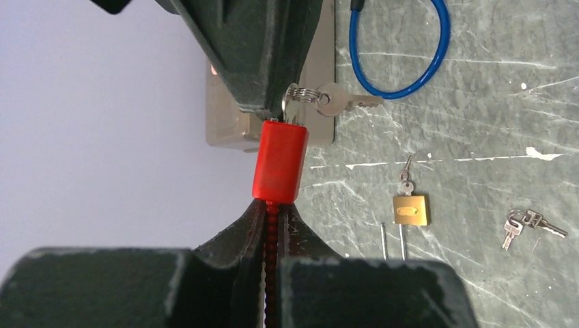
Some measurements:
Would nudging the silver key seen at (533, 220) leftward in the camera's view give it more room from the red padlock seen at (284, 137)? No.
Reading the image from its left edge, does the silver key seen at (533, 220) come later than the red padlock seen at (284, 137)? Yes.
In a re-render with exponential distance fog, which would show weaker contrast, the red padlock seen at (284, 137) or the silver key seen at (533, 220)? The silver key.
